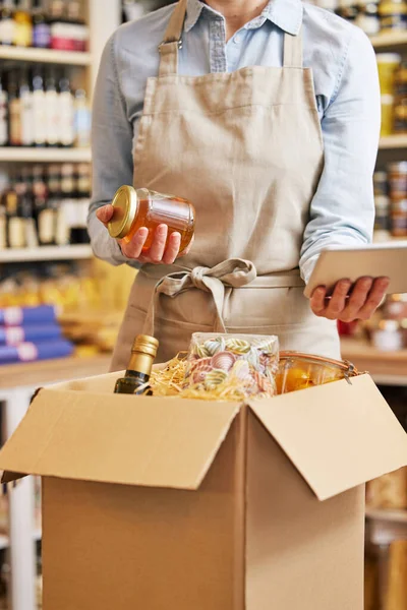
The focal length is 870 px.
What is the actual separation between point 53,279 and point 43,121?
0.56m

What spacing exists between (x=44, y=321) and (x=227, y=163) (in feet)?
4.47

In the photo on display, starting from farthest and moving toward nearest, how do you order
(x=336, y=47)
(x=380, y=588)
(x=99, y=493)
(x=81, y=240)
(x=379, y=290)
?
(x=81, y=240) → (x=380, y=588) → (x=336, y=47) → (x=379, y=290) → (x=99, y=493)

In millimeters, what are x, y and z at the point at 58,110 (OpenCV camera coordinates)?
(-502, -674, 3000)

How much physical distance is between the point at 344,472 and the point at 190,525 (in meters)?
0.16

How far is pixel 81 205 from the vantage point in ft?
10.1

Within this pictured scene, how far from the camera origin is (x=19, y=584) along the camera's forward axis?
8.23ft

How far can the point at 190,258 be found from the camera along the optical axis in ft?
4.68

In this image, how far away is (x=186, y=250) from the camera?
126 cm

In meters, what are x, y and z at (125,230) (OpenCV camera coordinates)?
(-0.10, -0.10, 1.12)

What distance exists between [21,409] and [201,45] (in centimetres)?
136

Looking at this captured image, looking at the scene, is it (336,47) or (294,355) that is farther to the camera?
(336,47)

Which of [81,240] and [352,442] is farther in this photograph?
[81,240]

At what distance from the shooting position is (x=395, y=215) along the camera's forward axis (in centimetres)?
283

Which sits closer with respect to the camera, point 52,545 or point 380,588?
point 52,545

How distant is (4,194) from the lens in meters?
2.96

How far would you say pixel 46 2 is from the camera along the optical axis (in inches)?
124

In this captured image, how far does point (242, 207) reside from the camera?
139cm

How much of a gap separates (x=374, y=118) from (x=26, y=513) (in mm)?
1653

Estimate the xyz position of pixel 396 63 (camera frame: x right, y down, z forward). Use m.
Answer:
(0.62, -0.77, 2.78)

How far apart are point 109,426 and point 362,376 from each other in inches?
11.6

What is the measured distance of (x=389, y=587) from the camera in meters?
2.52

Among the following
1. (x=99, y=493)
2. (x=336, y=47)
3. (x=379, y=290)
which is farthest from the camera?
(x=336, y=47)
